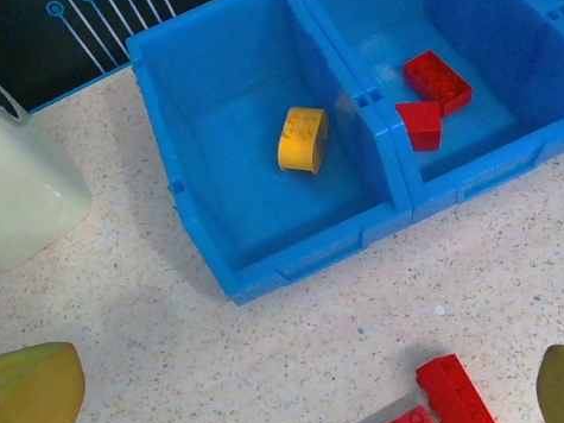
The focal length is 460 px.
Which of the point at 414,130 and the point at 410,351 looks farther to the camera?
the point at 414,130

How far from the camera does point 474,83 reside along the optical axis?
43.7cm

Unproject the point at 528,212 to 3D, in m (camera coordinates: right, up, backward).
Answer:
(0.205, -0.001, -0.374)

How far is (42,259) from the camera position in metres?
0.460

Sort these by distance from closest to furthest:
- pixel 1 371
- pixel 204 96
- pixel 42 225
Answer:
pixel 1 371, pixel 42 225, pixel 204 96

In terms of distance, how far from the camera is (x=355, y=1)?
459mm

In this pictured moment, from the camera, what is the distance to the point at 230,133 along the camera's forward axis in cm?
47.5

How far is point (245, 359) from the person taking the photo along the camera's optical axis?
1.223 ft

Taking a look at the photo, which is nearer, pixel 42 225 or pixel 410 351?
pixel 410 351

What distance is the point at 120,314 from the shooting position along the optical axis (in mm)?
415

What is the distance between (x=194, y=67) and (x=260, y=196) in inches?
5.55

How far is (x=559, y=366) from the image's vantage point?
8.4cm

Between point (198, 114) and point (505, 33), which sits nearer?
point (505, 33)

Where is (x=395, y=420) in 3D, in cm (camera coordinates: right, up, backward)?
(7.8, -14.2, -31.3)

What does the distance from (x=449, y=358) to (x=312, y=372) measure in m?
0.102

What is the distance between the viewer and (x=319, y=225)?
1.335 feet

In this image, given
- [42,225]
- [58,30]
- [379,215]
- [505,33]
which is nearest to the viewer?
[379,215]

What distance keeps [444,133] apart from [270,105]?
0.582ft

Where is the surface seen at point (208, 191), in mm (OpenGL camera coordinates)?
(-64, 17, -406)

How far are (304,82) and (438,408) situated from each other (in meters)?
0.326

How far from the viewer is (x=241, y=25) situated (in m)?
0.430

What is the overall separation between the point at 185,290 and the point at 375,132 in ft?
0.710

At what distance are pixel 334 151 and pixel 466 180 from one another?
0.443 feet
